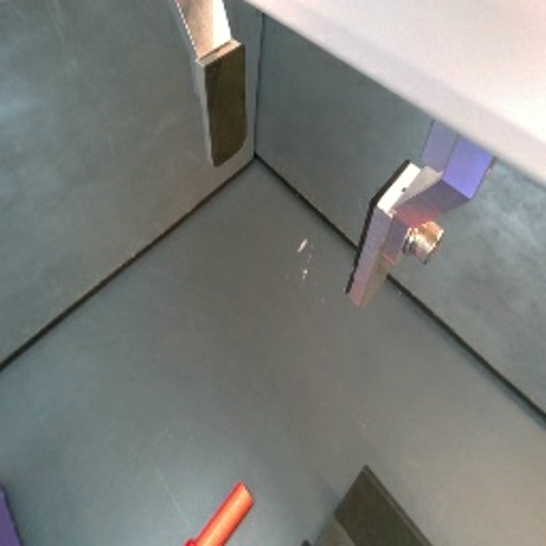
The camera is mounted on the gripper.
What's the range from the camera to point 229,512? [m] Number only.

0.24

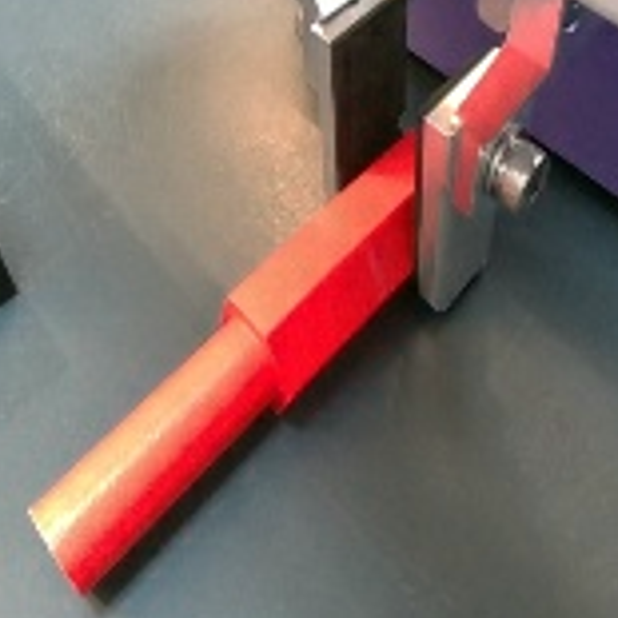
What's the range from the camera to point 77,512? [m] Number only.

0.12

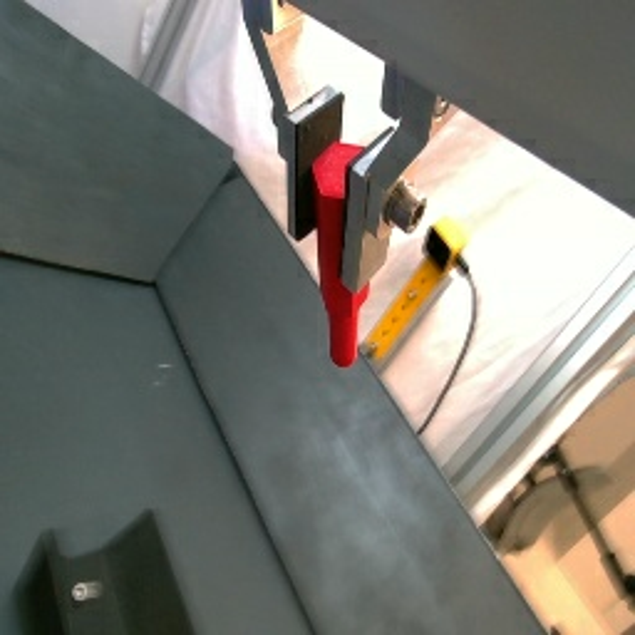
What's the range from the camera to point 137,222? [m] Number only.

0.53

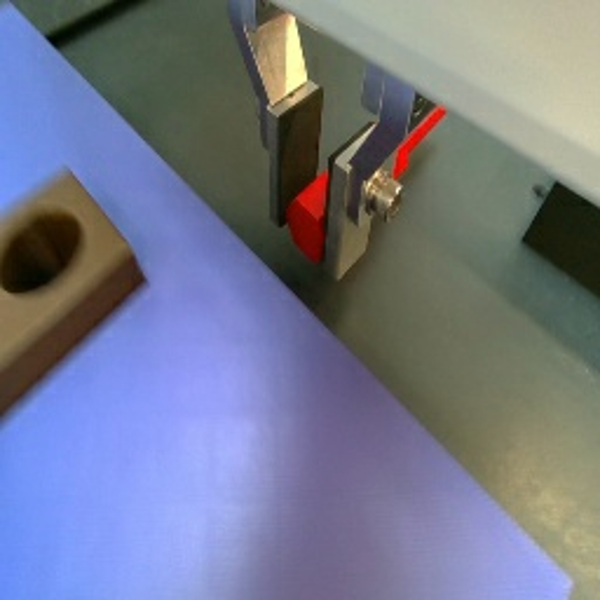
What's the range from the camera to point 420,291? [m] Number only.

0.16

